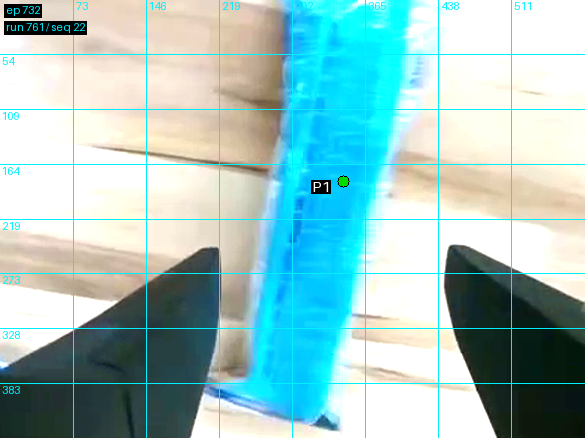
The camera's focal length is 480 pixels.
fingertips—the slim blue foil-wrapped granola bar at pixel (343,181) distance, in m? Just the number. 0.02
